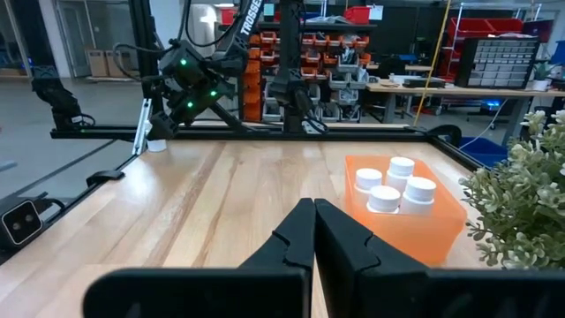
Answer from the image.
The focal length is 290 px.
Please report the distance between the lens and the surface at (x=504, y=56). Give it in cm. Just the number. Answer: 208
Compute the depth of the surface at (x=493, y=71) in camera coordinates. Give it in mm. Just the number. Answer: 2132
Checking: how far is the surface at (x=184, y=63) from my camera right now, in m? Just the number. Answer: 0.54
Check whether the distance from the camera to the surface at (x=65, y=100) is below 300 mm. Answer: Nope
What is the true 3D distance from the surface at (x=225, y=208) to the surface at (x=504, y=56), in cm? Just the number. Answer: 254
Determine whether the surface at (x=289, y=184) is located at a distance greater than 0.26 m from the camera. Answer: Yep
